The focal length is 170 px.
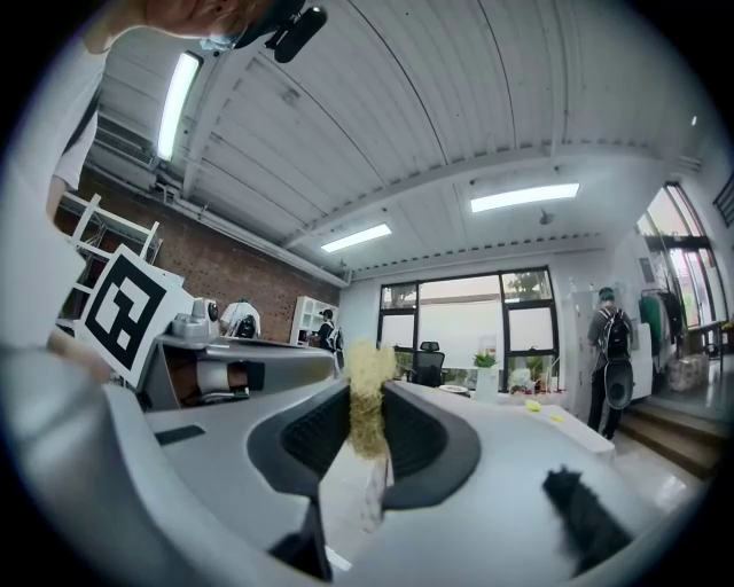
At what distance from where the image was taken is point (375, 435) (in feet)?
0.310

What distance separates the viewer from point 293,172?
5.757 ft

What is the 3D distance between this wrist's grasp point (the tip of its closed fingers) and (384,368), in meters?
0.018

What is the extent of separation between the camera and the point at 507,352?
243.7cm

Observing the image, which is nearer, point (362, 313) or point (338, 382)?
point (338, 382)

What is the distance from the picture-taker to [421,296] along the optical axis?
12.237 feet

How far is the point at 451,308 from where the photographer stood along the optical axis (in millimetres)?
3316

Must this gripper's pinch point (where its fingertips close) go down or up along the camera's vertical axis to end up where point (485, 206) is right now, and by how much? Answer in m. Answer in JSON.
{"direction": "up", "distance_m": 0.988}

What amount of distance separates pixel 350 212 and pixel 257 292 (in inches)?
85.39

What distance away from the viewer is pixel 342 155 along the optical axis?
1.549 metres

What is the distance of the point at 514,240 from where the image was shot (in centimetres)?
243.8

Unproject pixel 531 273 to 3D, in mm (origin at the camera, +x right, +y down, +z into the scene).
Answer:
(3035, -431, 2557)

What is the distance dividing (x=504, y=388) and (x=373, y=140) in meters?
3.913

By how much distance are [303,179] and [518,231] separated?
3.298m

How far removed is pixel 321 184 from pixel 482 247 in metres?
2.865

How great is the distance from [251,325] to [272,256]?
65.97 inches

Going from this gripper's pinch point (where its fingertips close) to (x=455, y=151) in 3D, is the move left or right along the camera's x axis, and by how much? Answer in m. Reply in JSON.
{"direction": "right", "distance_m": 0.861}

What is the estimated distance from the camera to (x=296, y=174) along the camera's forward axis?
1791 mm

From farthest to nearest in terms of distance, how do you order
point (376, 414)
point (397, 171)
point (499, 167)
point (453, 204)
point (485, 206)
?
point (453, 204) → point (397, 171) → point (485, 206) → point (499, 167) → point (376, 414)

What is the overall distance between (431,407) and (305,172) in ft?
7.992

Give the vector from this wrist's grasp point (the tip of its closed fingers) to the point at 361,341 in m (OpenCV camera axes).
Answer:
(0.000, -0.019, 0.024)

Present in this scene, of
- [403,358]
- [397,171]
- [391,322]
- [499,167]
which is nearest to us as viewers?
[499,167]

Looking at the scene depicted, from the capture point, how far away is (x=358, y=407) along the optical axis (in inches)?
3.77

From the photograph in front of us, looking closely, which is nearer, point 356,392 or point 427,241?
point 356,392

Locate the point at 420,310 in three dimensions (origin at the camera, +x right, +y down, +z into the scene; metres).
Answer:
(1.071, 0.301, 3.643)

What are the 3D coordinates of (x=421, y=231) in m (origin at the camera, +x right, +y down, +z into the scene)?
(0.830, -1.067, 2.667)

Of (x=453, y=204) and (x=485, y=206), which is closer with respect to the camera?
(x=485, y=206)
